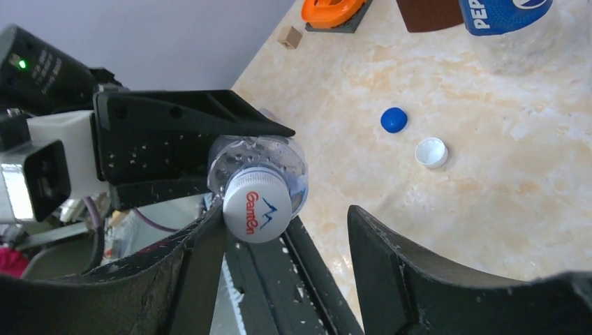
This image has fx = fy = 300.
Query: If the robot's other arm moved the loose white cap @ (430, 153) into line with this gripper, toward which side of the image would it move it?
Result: left
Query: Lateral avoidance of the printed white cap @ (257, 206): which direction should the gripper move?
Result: right
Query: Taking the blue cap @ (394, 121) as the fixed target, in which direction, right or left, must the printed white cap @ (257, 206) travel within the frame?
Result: right
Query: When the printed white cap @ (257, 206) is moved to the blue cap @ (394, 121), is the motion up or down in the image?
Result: up
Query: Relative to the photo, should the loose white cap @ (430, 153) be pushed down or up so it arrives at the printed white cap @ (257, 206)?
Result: down
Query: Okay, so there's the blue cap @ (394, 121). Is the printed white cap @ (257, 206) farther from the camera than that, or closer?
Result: closer
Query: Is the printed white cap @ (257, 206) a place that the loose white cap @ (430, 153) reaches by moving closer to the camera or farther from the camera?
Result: closer
